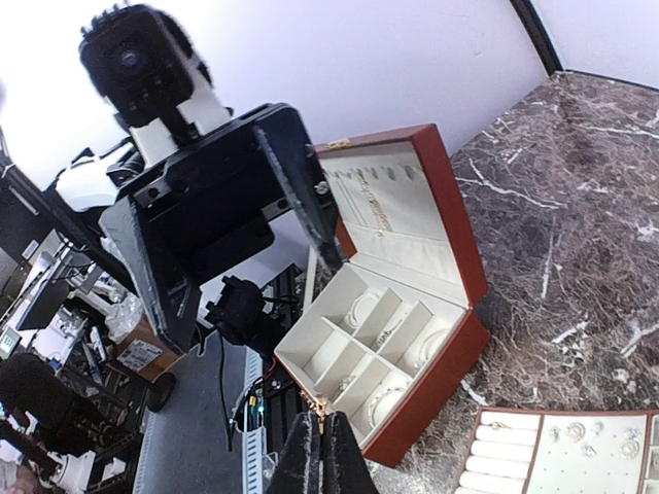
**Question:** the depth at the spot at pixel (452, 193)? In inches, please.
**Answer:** 10.7 in, roughly.

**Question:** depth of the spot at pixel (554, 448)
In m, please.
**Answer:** Estimated at 0.200 m.

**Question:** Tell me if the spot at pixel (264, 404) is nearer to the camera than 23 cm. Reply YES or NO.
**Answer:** NO

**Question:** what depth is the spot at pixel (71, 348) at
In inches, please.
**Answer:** 112.7 in from the camera.

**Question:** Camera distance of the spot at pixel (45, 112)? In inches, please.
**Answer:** About 20.1 in from the camera.

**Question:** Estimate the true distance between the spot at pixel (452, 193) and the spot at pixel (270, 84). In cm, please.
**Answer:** Roughly 42.9 cm.

